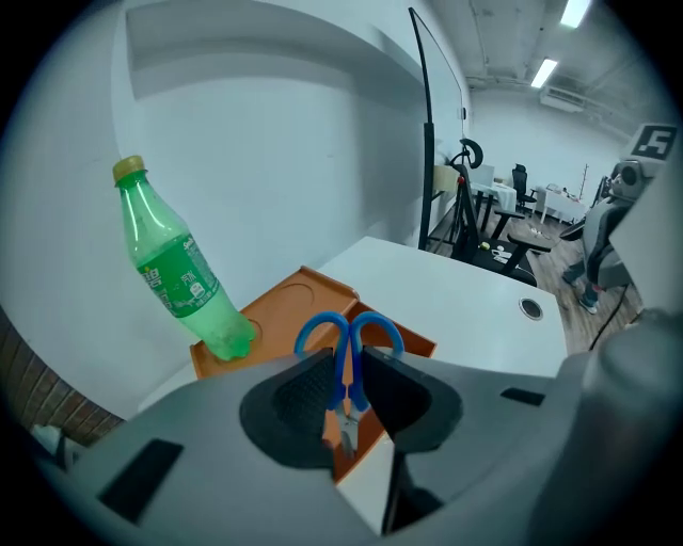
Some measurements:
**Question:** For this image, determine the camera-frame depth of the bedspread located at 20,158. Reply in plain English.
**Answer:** I can't tell, because I don't see any bedspread.

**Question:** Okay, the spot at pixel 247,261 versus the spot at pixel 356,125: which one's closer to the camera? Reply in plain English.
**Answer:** The spot at pixel 247,261 is the nearer one.

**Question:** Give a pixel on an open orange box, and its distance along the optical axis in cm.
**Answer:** 287,294, 26.3 cm

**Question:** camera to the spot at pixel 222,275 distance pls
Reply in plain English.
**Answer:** Close to 40.5 cm.

